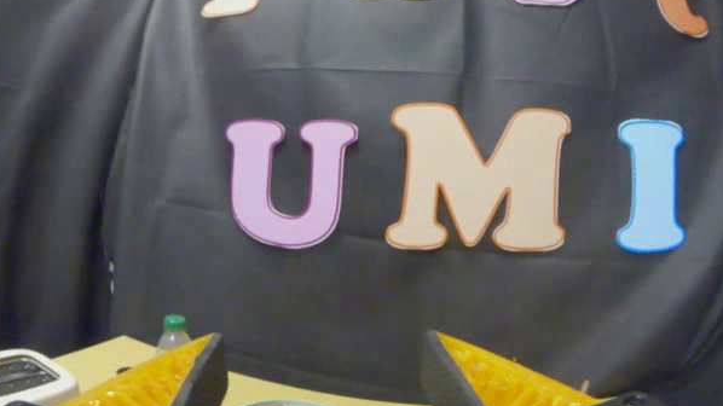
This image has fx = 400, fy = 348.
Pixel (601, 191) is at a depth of twenty-seven inches.
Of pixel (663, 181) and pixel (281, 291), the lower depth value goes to pixel (663, 181).
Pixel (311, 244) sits thirty-three inches from the camera.
